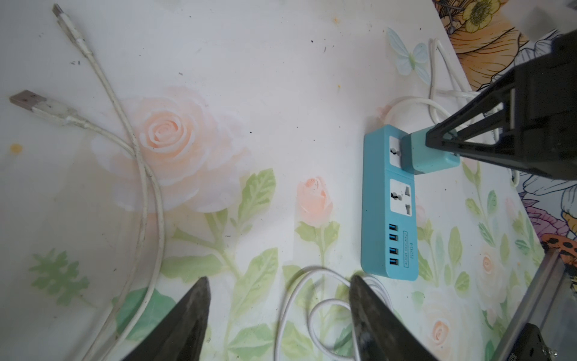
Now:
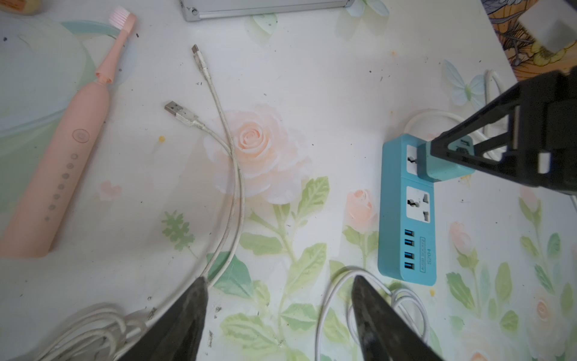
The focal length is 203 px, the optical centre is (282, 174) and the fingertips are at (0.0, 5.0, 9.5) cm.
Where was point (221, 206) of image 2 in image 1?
[128, 230]
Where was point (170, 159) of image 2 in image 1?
[34, 176]
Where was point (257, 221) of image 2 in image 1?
[184, 239]
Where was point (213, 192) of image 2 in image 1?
[114, 212]
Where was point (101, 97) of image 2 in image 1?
out of view
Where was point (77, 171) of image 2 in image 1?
out of view
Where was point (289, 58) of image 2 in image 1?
[210, 26]
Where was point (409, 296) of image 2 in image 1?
[373, 284]
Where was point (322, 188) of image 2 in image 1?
[266, 183]
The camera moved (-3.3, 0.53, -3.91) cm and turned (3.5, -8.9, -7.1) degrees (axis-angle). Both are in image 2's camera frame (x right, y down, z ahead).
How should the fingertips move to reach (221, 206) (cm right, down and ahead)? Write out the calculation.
In image 1: (128, 230)
Lens distortion: small
Without the rotation = (128, 230) rotated by (-3.5, 8.9, 7.1) degrees = (165, 221)
Parallax in x = 165 - 221 = -56 px
Pixels from centre = 165 - 282 = -117 px
Depth = (focal length · move right - pixels from centre · move ahead) / parallax = (203 · (-3.3) - (-117) · (-3.91)) / (-56) = (-669.9 - 457.47) / (-56) = -1127.37 / (-56) = 20.1 cm
Right of the camera ≈ -6.1 cm
Down from the camera ≈ 3.0 cm
From the fingertips = (right, down, depth) - fingertips = (-6.1, 3.0, 20.1) - (0.0, 5.0, 9.5) = (-6.1, -2.0, 10.6) cm
If I closed now, would that point be between the fingertips? no
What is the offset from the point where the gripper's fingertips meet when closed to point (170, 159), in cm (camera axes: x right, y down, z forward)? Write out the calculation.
In image 1: (34, 176)
Lens distortion: small
Without the rotation = (34, 176) rotated by (-3.5, 8.9, 7.1) degrees = (101, 163)
Parallax in x = 101 - 170 = -69 px
Pixels from centre = 101 - 282 = -181 px
Depth = (focal length · move right - pixels from centre · move ahead) / parallax = (203 · (-3.3) - (-181) · (-3.91)) / (-69) = (-669.9 - 707.71) / (-69) = -1377.61 / (-69) = 20.0 cm
Right of the camera = (x - centre x) · depth / focal length = (170 - 282) · 20.0 / 203 = -11.0 cm
Down from the camera = (y - centre y) · depth / focal length = (159 - 174) · 20.0 / 203 = -1.5 cm
From the fingertips = (right, down, depth) - fingertips = (-11.0, -1.5, 20.0) - (0.0, 5.0, 9.5) = (-11.0, -6.5, 10.5) cm
If I closed now, would that point be between the fingertips? no
